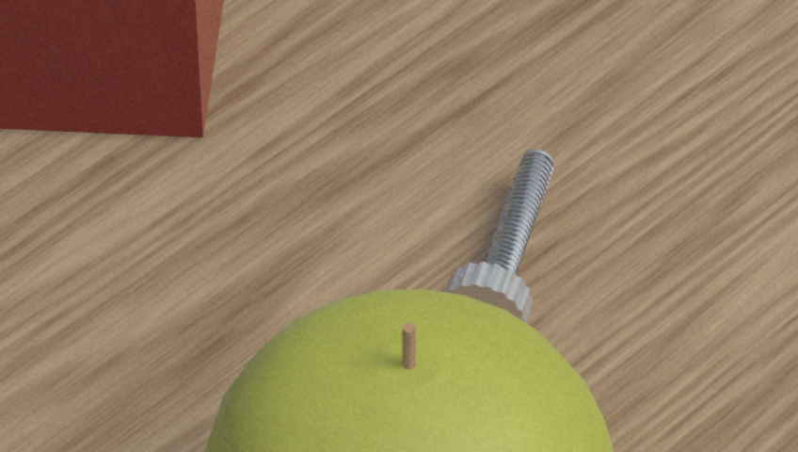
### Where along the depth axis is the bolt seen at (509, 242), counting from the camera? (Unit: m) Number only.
0.743

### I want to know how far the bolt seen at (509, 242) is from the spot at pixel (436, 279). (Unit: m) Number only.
0.021

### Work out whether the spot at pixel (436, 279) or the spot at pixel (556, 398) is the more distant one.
spot at pixel (436, 279)

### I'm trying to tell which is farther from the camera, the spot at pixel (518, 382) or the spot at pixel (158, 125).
spot at pixel (158, 125)

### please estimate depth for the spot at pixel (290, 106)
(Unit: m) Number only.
0.794

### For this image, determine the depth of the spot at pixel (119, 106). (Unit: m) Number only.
0.780

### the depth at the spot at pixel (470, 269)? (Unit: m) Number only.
0.731

